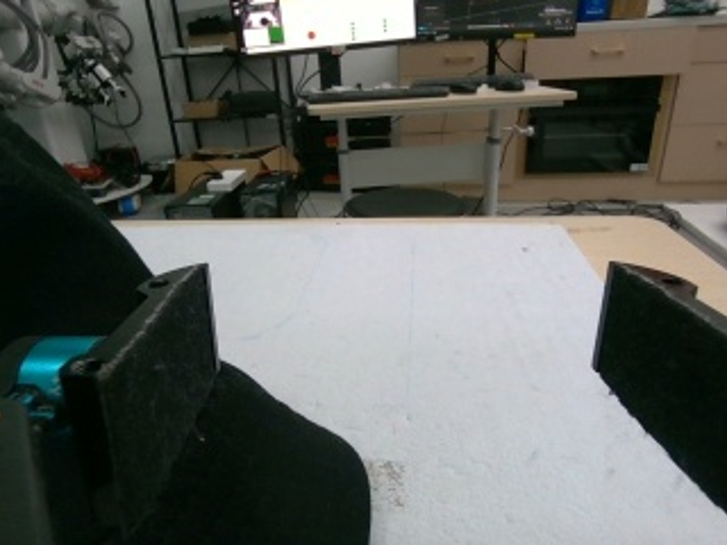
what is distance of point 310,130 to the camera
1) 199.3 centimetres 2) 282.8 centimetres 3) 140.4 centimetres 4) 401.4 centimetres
2) 282.8 centimetres
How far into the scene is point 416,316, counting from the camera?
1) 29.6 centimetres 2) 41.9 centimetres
1) 29.6 centimetres
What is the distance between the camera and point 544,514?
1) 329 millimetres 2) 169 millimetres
2) 169 millimetres
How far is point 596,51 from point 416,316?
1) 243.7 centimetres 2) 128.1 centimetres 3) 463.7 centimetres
1) 243.7 centimetres
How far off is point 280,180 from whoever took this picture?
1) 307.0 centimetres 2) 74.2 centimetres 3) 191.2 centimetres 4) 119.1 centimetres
3) 191.2 centimetres
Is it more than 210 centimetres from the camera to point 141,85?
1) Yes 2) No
1) Yes
